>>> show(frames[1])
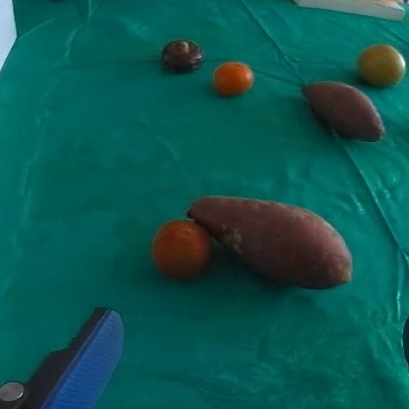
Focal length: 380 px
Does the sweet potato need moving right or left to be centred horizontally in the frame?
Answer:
Left
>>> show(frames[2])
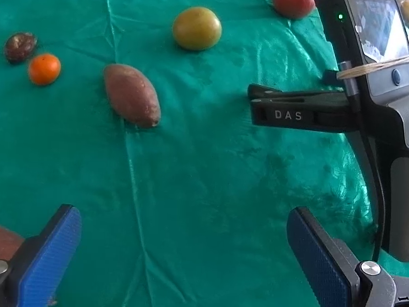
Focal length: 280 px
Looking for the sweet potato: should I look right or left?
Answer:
Left
